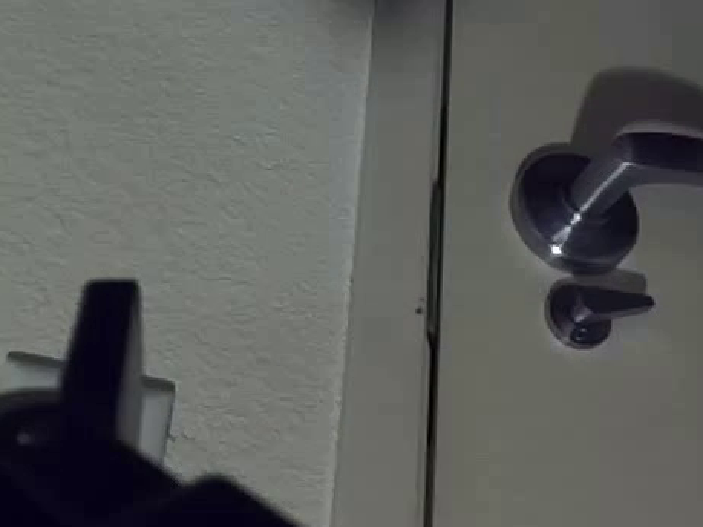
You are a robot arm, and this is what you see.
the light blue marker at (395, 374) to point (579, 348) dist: Not found.
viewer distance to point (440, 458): 20.9 in.
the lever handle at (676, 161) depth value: 22.7 in.
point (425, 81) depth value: 25.0 in.
